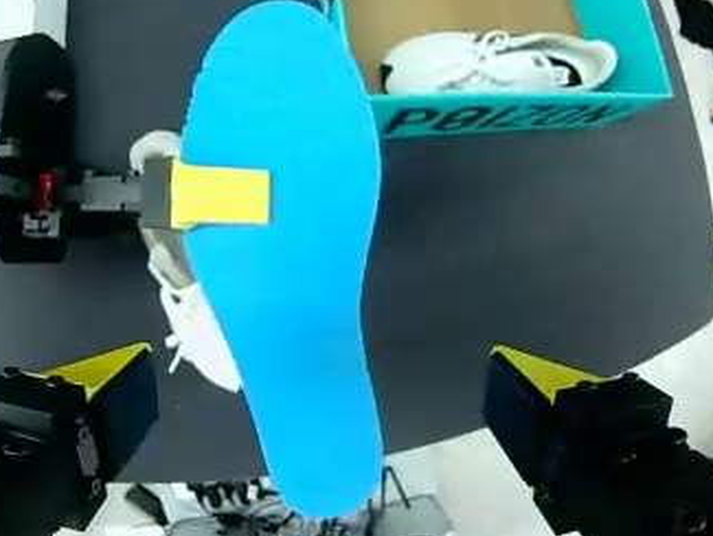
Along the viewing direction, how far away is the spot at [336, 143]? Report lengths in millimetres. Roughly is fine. ~190 mm
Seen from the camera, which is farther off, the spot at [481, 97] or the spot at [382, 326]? the spot at [382, 326]
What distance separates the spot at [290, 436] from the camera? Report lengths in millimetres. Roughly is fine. ~210 mm
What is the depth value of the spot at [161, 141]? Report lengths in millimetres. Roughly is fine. ~410 mm
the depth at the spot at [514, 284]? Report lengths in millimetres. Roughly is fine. ~585 mm
